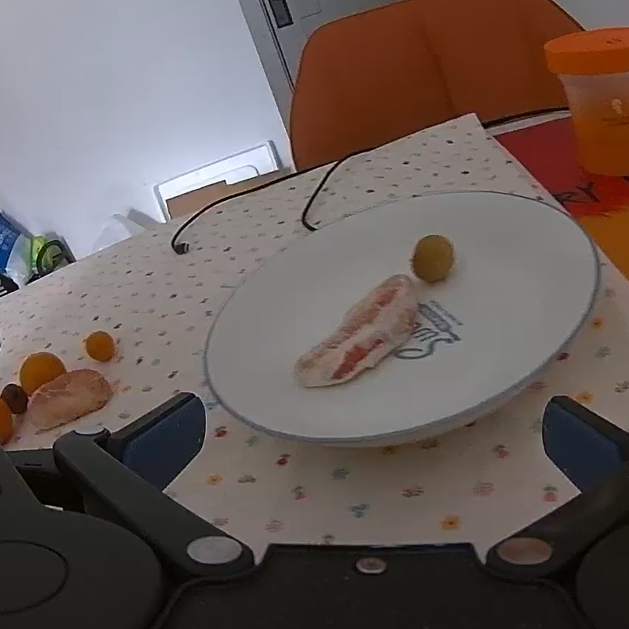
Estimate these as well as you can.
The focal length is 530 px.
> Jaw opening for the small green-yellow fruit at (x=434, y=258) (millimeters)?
27 mm
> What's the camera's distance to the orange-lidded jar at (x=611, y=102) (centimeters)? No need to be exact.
35 cm
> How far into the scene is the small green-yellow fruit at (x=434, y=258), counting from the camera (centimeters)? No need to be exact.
31 cm
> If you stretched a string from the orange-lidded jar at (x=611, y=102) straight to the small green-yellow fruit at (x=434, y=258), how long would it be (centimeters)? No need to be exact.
19 cm
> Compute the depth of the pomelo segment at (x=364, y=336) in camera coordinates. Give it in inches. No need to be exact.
10 in
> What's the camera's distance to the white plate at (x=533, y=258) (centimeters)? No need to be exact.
28 cm
